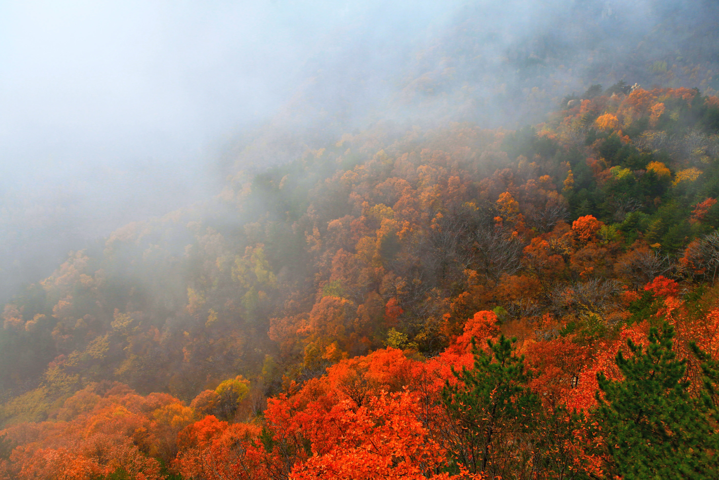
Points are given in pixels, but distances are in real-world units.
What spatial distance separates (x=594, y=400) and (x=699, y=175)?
60.1 m

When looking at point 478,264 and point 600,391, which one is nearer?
point 600,391

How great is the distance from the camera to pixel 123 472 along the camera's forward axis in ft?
71.7

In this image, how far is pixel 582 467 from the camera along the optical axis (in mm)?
11570

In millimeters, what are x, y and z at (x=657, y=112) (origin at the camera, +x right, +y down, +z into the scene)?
(71919, -30743, 73062)

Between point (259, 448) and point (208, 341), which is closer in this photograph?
point (259, 448)

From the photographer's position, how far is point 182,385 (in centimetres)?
6769

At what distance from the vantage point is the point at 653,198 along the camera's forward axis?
54281 mm

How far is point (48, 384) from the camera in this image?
7269 cm

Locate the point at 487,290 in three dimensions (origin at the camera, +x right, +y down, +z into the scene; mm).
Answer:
(20273, 7966, 47844)

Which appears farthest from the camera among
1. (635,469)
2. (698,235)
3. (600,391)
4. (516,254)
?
(516,254)

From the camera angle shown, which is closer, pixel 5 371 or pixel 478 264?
pixel 478 264

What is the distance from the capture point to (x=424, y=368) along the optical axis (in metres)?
27.1

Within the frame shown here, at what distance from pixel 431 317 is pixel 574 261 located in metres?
23.7

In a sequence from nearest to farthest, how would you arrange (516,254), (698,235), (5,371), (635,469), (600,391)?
(635,469) < (600,391) < (698,235) < (516,254) < (5,371)

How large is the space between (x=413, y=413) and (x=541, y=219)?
182 feet

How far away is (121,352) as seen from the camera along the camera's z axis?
79062 mm

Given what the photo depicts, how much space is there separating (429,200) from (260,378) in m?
50.0

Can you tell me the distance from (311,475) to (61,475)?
763 inches

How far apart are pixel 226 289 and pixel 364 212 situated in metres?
41.8

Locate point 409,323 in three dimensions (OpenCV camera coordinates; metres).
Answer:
(8.22, 13.66, 49.78)

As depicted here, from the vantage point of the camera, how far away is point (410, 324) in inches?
1934

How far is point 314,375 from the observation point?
1832 inches
